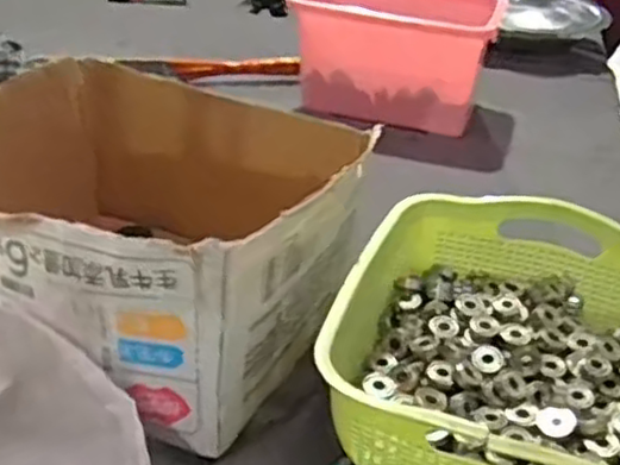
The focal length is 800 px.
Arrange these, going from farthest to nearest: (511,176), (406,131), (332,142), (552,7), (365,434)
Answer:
(552,7) → (406,131) → (511,176) → (332,142) → (365,434)

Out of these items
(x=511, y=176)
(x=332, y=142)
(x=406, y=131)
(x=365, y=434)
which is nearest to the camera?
(x=365, y=434)

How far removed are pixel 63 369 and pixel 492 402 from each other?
10.93 inches

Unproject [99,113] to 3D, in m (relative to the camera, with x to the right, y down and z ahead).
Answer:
(-0.185, -0.105, 0.716)

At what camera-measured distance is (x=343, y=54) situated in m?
1.017

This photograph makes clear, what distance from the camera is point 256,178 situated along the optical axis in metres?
0.702

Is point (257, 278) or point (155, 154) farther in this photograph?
point (155, 154)

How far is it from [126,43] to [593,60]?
824 mm

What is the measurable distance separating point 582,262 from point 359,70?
489 mm

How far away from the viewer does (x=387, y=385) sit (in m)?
0.550

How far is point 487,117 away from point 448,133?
3.06 inches

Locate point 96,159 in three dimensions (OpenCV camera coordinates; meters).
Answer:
(-0.193, -0.066, 0.741)

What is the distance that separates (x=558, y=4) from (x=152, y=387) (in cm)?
126.1

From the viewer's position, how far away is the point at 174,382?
0.504m

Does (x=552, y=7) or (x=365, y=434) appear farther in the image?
(x=552, y=7)

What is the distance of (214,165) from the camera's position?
0.709 meters

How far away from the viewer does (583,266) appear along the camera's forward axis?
2.063 ft

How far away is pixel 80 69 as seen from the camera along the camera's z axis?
0.703m

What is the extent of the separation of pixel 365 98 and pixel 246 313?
61.1 centimetres

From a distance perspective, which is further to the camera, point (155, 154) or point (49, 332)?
point (155, 154)

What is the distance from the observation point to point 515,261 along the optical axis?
2.133 feet

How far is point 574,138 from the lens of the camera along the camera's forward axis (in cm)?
108.3

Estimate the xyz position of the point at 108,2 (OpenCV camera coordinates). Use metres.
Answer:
(-0.361, -0.414, 1.462)
